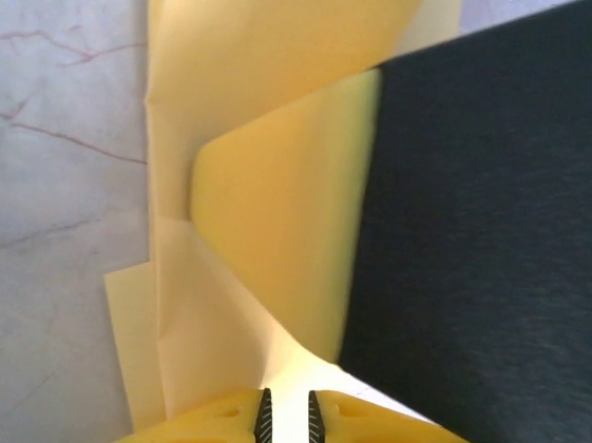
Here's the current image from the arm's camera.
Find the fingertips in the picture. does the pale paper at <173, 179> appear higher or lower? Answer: Higher.
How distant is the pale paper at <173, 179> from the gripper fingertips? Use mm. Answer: Roughly 56 mm.
